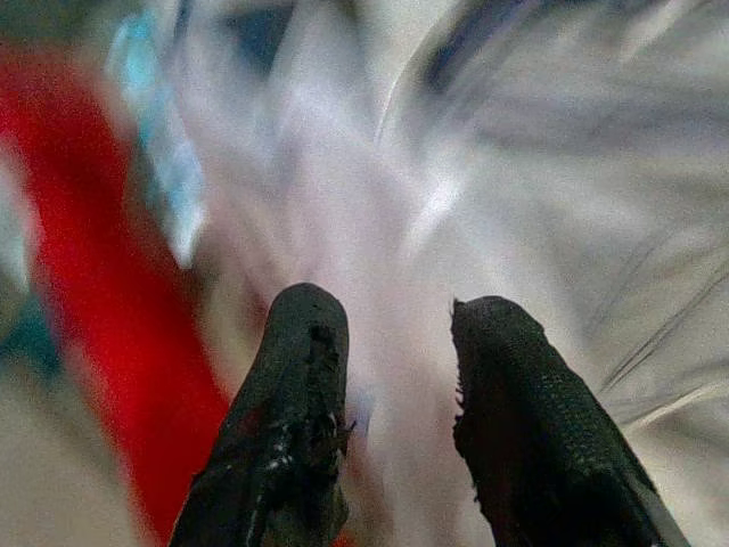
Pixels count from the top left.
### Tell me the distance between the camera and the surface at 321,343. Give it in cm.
7.6 centimetres

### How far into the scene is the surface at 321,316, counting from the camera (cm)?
8.2 centimetres

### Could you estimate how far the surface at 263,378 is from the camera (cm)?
6.6 centimetres

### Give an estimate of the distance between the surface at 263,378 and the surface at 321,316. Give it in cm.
1.9 centimetres

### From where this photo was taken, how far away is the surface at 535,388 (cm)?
6.6 centimetres

